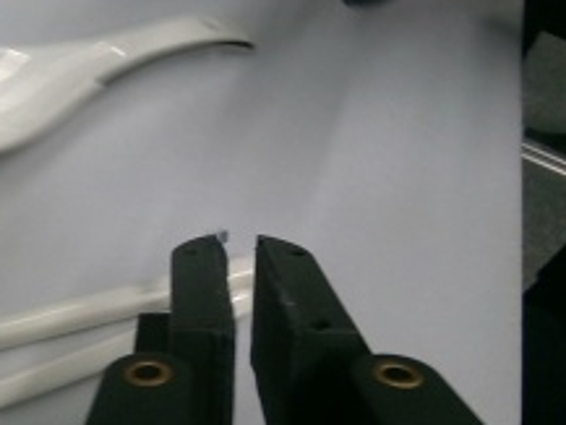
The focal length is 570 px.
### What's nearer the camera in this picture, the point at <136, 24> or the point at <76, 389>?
point at <76, 389>

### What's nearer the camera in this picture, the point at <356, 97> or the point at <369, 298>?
point at <369, 298>

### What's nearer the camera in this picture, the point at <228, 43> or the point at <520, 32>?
point at <228, 43>

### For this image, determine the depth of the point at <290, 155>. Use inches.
7.6

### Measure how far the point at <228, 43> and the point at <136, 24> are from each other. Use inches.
1.3

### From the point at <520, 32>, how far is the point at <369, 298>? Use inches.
6.6

